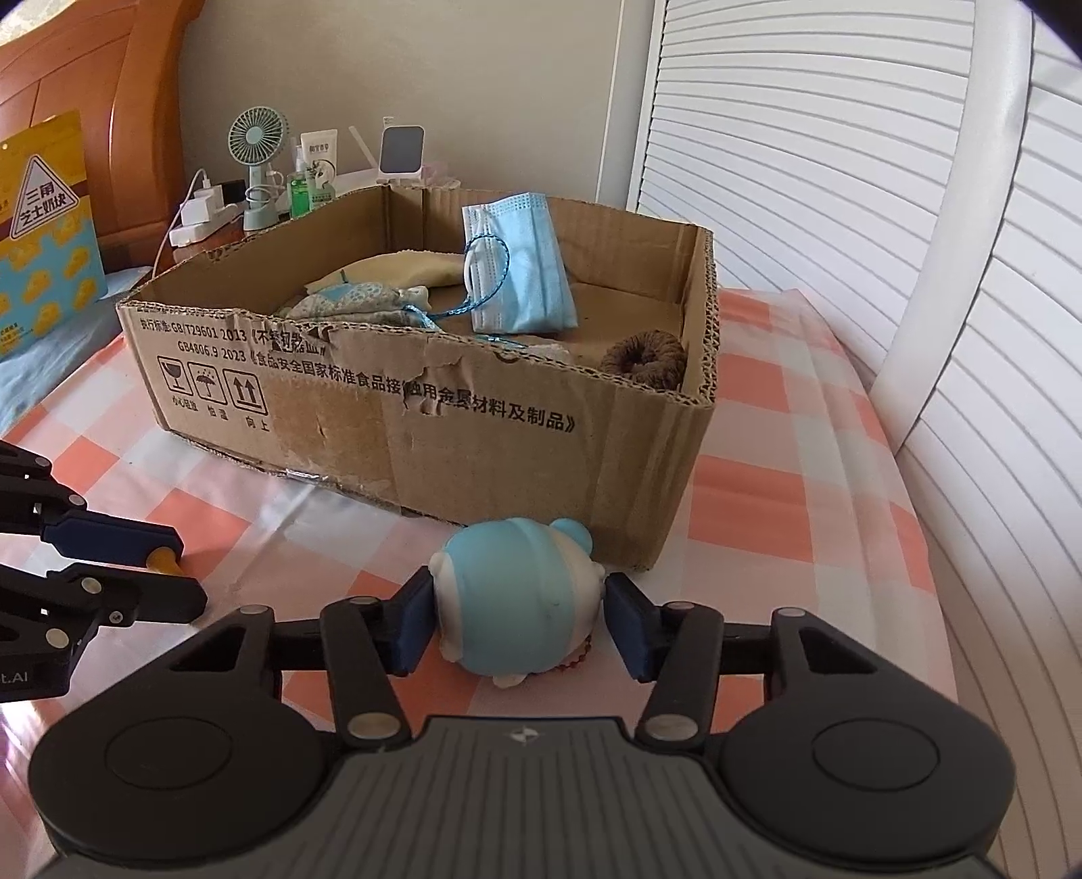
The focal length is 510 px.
The blue face mask near (531, 300) lies, in relation to the wooden headboard near (140, 191), on the right side of it in the image.
For it to be horizontally centred in the picture, the small fan near (257, 135) would have to travel to the right.
In this photo, the way the cardboard box near (445, 425) must go, left or right, to reach the small fan near (257, 135) is left.
Considering only the image's vertical axis, the way the small fan near (257, 135) lies from the blue face mask near (531, 300) is up.
In image terms, the vertical direction the small fan near (257, 135) must move to reach the cardboard box near (445, 425) is down.
